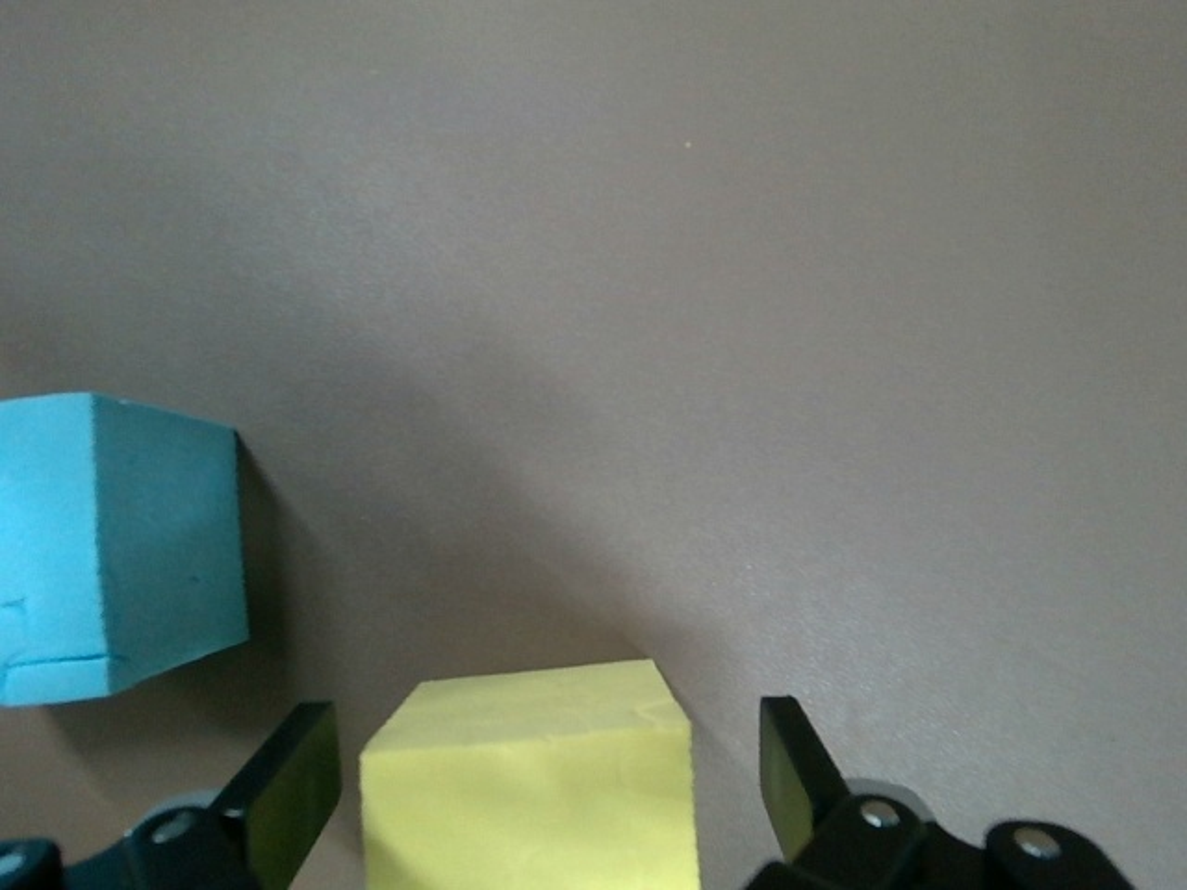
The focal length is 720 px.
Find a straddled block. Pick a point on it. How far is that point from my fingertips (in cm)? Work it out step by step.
Where the fingertips would meet: at (550, 709), depth ~ 16.4 cm
Straddled block: at (529, 787), depth ~ 13.0 cm
Ahead = object depth - fingertip depth = 13.0 - 16.4 = -3.4 cm
Right of the fingertips ~ -0.2 cm
Down from the fingertips ~ 0.2 cm
Distance = sqrt(ahead**2 + right**2 + down**2) = sqrt((-3.4)**2 + (-0.2)**2 + 0.2**2) = 3.4 cm
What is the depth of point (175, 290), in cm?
20.1
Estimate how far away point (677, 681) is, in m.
0.195
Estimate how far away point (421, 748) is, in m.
0.131
